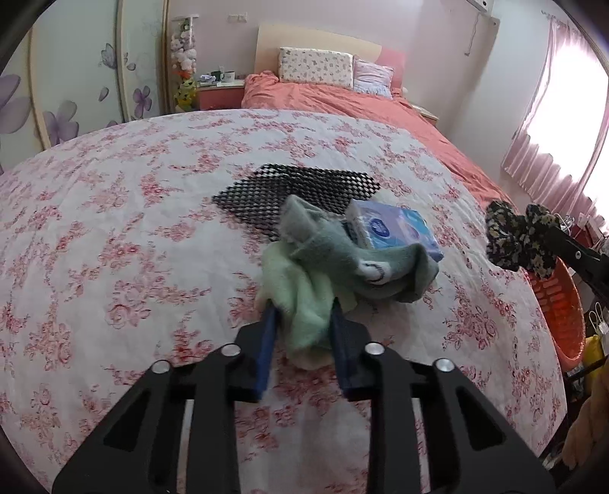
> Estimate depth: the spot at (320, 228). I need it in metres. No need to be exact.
0.12
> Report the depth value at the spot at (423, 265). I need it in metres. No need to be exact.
0.12
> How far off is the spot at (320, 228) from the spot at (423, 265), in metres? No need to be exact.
0.06
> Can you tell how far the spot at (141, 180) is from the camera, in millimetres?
197
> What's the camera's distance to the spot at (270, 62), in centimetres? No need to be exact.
161
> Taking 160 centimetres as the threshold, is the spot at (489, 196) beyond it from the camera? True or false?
false
